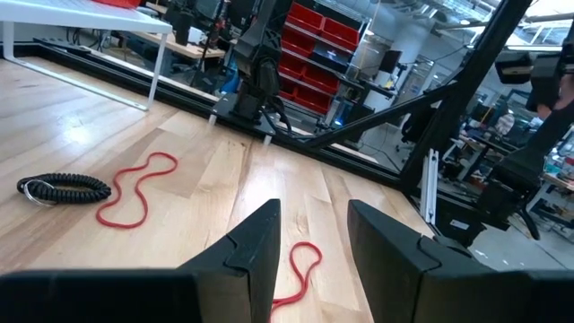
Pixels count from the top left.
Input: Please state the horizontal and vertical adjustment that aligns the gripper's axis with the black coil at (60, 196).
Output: Left 190 millimetres, down 45 millimetres.
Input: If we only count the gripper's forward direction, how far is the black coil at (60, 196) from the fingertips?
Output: Roughly 106 millimetres.
